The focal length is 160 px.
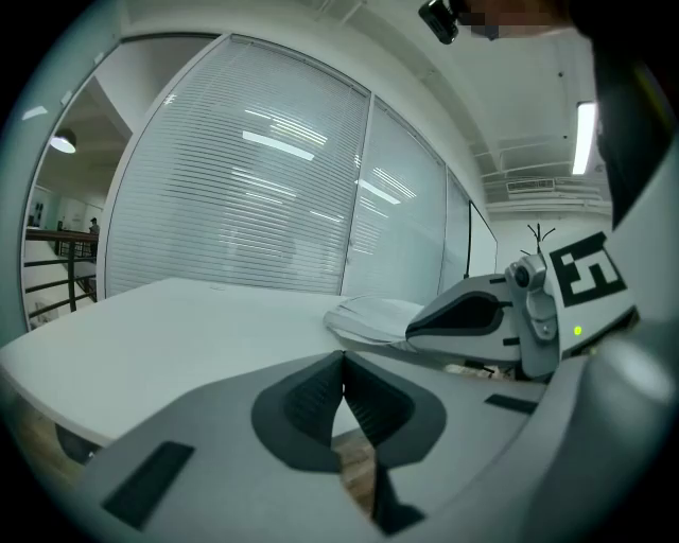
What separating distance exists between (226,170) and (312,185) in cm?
37.7

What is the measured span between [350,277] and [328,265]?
0.14 m

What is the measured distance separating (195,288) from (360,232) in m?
0.76

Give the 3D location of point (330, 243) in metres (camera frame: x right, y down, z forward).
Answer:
(-0.043, -0.136, 0.761)

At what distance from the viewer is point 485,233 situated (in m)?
1.16

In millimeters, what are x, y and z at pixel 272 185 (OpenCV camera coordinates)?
(-284, -367, 600)

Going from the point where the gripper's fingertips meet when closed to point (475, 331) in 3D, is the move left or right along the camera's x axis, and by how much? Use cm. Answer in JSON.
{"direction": "right", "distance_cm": 11.1}

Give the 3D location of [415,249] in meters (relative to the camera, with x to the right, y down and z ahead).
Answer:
(0.561, -0.162, 1.113)

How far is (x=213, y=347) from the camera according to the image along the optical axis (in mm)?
185

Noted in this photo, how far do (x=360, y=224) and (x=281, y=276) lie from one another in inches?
19.12

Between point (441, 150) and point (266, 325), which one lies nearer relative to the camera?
point (266, 325)

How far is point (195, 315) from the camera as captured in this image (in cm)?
24.3

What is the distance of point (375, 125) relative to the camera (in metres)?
0.84

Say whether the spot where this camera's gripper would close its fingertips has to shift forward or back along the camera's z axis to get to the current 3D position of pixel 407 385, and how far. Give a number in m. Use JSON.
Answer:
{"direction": "back", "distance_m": 0.048}

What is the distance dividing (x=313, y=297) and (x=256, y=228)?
36.2 cm

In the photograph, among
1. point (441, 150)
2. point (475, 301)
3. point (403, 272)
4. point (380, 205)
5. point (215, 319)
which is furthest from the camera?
point (441, 150)

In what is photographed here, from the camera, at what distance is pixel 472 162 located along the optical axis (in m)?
1.85

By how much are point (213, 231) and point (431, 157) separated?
5.833ft

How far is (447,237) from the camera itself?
1388 millimetres

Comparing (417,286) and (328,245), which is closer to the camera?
(328,245)

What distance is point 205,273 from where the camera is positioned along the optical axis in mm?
499

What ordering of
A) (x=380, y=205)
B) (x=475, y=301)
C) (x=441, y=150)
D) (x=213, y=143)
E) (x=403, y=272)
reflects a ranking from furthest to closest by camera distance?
(x=441, y=150)
(x=403, y=272)
(x=380, y=205)
(x=213, y=143)
(x=475, y=301)

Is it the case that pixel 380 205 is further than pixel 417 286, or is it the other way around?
pixel 417 286

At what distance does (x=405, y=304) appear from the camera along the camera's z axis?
849 mm

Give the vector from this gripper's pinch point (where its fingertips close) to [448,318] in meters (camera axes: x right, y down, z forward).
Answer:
(0.107, -0.003, 0.037)

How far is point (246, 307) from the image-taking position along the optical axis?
356mm

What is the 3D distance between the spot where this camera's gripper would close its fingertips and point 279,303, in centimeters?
38.1
